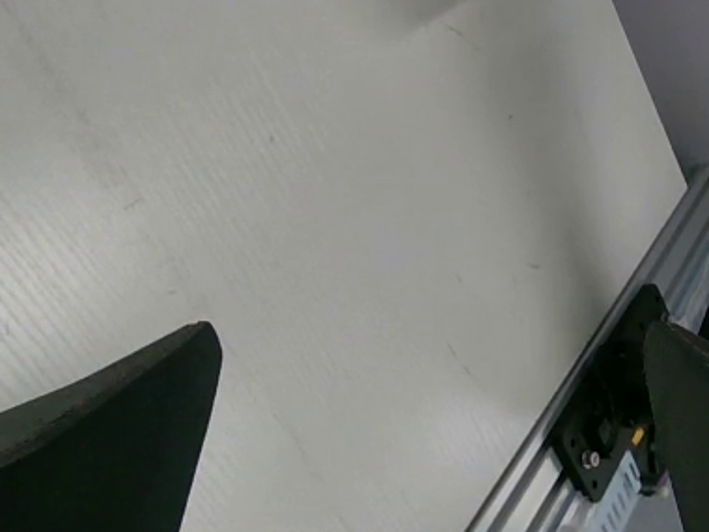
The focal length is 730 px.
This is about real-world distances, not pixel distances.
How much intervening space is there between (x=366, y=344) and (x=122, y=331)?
0.140 meters

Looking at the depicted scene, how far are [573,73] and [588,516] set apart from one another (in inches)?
14.08

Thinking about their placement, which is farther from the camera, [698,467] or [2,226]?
[2,226]

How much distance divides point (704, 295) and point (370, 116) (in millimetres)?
449

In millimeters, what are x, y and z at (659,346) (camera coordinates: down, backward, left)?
(16, -138, -60)

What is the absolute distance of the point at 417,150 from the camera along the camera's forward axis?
46.8 cm

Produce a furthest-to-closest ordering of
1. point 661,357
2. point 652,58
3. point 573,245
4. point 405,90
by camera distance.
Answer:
point 652,58 → point 573,245 → point 405,90 → point 661,357

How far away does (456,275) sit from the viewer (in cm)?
47.7

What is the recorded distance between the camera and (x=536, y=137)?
55.6 cm

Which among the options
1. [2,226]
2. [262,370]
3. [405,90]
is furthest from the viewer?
[405,90]

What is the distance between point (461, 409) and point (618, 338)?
0.609ft

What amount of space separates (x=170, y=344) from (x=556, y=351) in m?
0.447

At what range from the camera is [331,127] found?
424mm

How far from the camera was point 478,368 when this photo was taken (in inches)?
18.86

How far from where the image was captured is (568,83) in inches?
23.38

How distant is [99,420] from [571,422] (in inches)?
18.44

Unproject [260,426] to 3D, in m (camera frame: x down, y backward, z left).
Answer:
(0.079, -0.371, 0.046)

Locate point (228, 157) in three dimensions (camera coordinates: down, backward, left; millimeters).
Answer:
(-55, -379, 62)

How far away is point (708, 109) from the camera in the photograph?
2.306 ft

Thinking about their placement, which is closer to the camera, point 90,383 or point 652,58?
point 90,383

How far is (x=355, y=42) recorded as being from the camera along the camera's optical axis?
0.444 meters

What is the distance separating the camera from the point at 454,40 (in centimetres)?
50.5
